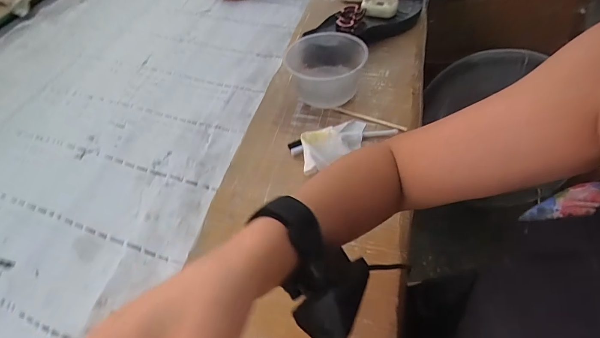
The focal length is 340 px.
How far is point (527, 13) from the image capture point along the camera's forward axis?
1.178 m

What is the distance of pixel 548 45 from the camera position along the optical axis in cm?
121.2

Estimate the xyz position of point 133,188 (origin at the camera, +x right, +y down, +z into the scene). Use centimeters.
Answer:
(-27.2, 3.2, 55.6)

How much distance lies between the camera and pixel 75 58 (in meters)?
0.827

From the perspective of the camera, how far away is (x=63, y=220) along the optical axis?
0.524 meters

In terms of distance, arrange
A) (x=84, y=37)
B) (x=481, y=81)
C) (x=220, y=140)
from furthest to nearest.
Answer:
(x=481, y=81), (x=84, y=37), (x=220, y=140)

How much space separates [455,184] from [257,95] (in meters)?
0.496

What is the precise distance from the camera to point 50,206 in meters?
0.544

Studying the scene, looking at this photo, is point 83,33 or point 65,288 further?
point 83,33

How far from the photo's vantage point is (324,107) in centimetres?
58.9

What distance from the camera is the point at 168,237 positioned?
47.8cm

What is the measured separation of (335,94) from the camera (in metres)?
0.555

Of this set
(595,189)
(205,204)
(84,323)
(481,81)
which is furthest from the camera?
(481,81)

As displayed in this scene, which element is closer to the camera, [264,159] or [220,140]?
[264,159]

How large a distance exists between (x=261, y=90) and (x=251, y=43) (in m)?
0.262

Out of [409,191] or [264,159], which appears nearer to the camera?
[409,191]

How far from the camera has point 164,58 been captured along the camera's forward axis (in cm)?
80.7

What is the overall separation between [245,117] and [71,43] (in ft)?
2.039

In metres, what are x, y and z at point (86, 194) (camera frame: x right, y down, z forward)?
(-0.348, 0.042, 0.555)

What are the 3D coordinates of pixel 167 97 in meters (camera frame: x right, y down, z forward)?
(-0.272, -0.147, 0.702)

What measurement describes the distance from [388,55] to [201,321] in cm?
62.8

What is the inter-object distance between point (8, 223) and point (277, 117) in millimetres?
454

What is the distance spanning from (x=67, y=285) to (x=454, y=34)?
121.3 centimetres
